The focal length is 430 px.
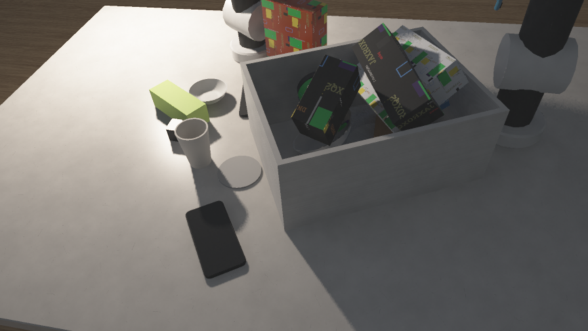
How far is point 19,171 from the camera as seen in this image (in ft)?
2.992

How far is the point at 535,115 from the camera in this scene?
90.5 centimetres

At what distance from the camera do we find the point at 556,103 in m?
0.983

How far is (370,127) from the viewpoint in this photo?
944mm

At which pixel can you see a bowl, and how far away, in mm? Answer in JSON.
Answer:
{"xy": [209, 90], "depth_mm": 1073}

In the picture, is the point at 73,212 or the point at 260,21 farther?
the point at 260,21

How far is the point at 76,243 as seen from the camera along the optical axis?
0.774 m

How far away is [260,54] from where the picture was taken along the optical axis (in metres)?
1.132

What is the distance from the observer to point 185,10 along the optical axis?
1.396 meters

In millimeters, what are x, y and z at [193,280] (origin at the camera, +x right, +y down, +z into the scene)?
(-167, 191, 711)

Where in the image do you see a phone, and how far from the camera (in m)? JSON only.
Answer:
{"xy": [214, 240], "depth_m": 0.756}

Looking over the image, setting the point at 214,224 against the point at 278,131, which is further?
the point at 278,131

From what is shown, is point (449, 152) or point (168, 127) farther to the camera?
point (168, 127)

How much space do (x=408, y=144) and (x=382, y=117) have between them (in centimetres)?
7.8

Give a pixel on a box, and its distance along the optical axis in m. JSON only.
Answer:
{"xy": [396, 80], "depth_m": 0.737}

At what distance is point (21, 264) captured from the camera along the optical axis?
0.749 metres

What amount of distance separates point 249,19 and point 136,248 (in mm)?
609

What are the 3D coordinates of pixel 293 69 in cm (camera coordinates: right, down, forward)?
(-0.2, -19.8, 88.8)

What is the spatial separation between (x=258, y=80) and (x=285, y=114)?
11.7 centimetres

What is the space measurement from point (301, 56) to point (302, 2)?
0.177m
